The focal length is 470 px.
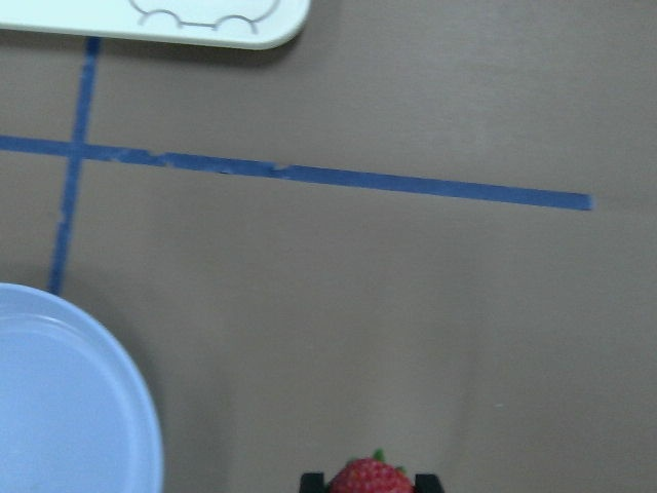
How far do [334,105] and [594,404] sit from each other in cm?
23.5

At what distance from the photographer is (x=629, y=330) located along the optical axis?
0.274 m

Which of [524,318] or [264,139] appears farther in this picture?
[264,139]

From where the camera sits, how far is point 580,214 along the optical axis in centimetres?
28.3

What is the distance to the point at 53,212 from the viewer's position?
0.999 ft

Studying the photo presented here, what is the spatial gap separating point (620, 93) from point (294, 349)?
9.97 inches

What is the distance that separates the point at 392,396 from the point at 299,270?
0.306 ft

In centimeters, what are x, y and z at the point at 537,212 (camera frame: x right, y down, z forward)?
(12.5, -2.0, 28.5)

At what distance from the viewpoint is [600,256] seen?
28.0cm

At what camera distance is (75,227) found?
30.3cm

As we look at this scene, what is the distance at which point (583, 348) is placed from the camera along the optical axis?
27.5 cm

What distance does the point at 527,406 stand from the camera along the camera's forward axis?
27.4 cm

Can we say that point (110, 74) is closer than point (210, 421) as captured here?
No

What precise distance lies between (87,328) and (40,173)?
0.367 ft

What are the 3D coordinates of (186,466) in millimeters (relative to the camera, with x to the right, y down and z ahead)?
(-85, 131, 281)

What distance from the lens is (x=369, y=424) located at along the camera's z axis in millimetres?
279

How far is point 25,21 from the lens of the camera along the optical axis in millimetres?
312

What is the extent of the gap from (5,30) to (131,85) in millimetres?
101

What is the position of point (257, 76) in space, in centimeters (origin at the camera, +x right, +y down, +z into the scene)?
(-4.7, -10.9, 30.6)

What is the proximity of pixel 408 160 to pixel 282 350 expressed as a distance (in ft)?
0.457

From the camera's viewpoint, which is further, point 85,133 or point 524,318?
point 85,133
